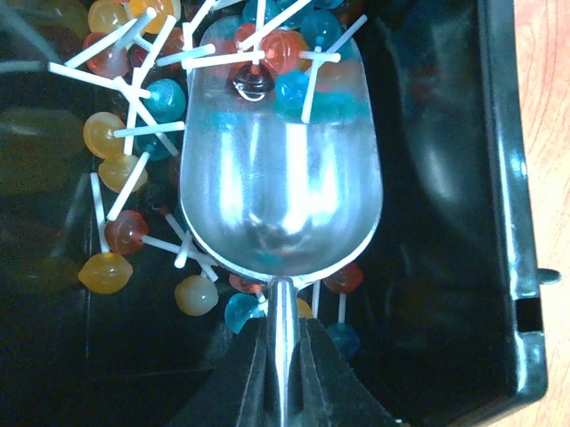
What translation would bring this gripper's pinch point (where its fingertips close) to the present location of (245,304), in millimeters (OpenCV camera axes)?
(-14, -2, 32)

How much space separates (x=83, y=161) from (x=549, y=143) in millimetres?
216

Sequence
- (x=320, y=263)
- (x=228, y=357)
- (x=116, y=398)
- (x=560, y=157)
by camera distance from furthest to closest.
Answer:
(x=560, y=157) → (x=116, y=398) → (x=320, y=263) → (x=228, y=357)

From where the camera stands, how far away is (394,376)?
0.110 m

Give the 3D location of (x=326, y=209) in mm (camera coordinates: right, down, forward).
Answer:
(13, -2, 104)

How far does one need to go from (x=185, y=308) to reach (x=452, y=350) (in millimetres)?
85

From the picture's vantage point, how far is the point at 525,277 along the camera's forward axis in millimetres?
70

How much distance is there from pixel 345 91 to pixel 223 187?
52mm

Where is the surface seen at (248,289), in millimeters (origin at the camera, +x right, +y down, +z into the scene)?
(-13, 28, 130)

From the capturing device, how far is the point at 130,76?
11.3cm

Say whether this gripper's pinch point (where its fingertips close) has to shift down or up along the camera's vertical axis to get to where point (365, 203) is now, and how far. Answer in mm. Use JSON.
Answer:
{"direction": "up", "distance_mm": 38}

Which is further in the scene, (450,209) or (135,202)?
(135,202)

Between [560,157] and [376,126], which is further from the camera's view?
[560,157]

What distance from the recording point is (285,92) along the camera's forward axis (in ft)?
0.379

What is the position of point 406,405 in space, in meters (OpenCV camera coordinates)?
(0.036, 0.055, 0.100)

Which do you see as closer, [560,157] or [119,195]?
[119,195]

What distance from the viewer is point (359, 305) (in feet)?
0.435

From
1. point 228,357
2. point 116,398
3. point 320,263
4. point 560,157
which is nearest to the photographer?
point 228,357

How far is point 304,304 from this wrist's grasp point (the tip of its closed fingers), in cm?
3.6

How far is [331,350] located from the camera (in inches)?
2.86

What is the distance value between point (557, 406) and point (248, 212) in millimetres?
176

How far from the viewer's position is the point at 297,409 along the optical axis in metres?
0.070

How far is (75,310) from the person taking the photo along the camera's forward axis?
0.117m

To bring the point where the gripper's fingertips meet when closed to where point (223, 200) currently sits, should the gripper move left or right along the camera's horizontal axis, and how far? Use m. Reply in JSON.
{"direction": "left", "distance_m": 0.018}

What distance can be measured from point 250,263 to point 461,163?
0.190ft

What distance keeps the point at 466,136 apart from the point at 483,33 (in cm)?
2.2

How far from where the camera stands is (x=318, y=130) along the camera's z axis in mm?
113
